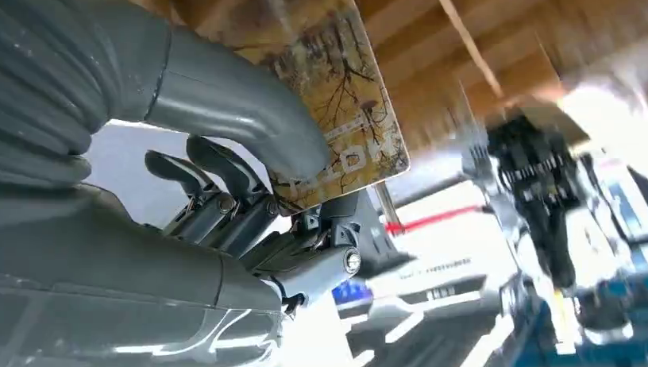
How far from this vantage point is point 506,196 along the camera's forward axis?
180.8cm

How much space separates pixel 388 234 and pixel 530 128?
1.13m

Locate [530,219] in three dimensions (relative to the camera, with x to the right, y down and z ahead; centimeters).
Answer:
(109.1, 19.1, 179.2)

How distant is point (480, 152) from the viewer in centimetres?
188.6

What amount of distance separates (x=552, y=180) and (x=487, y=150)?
37.0 centimetres

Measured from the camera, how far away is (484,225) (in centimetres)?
684.2

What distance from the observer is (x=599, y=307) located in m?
1.75

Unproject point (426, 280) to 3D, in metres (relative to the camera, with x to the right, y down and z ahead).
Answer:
(2.244, 2.122, 7.433)

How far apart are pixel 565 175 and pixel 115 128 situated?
235.8 cm

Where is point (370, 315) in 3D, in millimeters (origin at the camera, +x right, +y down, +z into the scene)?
(1111, 3158, 8147)

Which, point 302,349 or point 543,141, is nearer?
point 543,141

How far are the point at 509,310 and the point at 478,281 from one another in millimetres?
2329

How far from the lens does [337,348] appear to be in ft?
11.87

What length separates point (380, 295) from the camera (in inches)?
317.35

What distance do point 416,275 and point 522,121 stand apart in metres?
6.16

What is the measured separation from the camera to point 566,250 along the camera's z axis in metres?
1.70

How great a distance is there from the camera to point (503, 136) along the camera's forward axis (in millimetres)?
1931

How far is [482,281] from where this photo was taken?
22.216 ft

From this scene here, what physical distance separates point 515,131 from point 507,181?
306mm

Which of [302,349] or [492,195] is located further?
[302,349]
